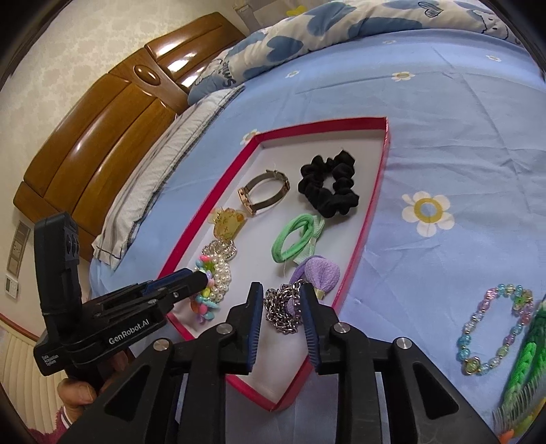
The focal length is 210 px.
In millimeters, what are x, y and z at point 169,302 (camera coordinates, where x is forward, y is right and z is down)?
(142, -84, 52)

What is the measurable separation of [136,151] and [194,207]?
72.9 cm

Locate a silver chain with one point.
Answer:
(281, 312)

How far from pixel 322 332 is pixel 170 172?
59.0 centimetres

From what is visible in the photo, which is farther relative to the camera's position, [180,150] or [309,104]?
[180,150]

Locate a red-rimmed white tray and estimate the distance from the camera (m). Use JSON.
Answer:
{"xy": [372, 204], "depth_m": 0.145}

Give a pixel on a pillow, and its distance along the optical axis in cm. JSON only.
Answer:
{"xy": [153, 170], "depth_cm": 50.8}

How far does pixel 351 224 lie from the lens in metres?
0.173

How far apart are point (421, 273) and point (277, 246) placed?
10.9cm

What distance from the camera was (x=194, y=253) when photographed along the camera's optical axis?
10.52 inches

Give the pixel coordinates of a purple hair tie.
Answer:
[321, 273]

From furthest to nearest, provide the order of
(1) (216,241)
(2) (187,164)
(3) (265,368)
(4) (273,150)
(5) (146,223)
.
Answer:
1. (2) (187,164)
2. (5) (146,223)
3. (4) (273,150)
4. (1) (216,241)
5. (3) (265,368)

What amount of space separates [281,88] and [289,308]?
533 millimetres

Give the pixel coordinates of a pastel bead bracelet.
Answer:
(491, 327)

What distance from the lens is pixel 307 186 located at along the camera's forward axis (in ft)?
0.640

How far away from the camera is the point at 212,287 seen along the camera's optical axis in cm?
19.6

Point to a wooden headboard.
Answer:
(102,129)

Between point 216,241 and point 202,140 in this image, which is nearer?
point 216,241

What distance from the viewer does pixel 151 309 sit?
11.6cm

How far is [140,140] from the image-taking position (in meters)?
0.749

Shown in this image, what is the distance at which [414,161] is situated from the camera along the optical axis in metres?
0.169

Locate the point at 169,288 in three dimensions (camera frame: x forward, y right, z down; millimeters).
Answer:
(157, -92, 45)

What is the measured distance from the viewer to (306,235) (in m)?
0.173
